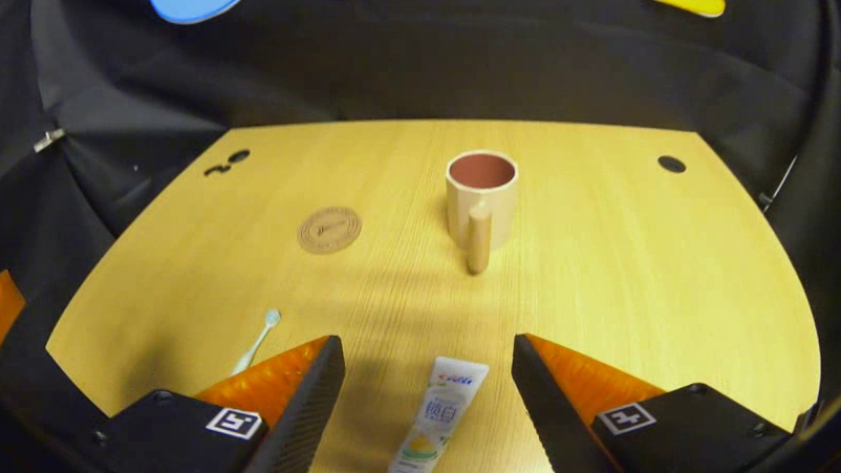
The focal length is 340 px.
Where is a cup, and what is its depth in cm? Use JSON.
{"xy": [480, 197], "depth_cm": 32.5}
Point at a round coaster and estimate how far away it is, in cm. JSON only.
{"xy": [328, 229], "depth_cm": 43.3}
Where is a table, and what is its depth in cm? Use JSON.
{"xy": [642, 308], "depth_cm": 26.9}
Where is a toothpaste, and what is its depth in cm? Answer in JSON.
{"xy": [434, 427], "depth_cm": 21.1}
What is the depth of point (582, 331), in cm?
26.6
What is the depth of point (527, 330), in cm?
27.9
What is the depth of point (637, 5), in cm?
38.3
